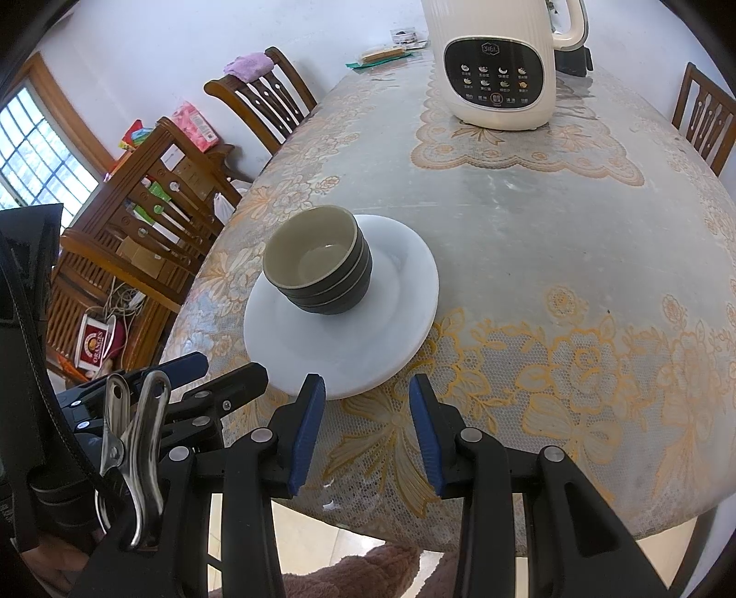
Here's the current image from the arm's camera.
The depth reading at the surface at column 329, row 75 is 96.7 centimeters.
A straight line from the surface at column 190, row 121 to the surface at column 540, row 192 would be 182.7 centimeters long.
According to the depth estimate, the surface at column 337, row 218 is 16.4 centimeters from the camera.
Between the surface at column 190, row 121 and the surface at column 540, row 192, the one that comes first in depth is the surface at column 540, row 192.
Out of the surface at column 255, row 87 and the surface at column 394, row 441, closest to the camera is the surface at column 394, row 441.
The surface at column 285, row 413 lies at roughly 9.0 centimeters from the camera.
